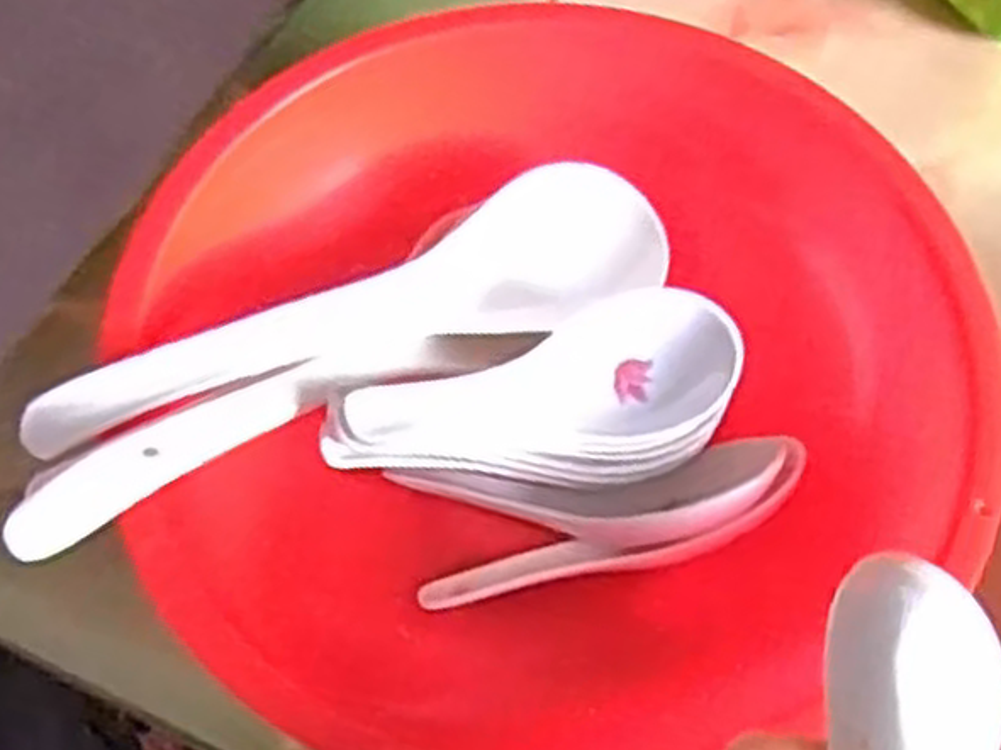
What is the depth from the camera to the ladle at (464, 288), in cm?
37.1
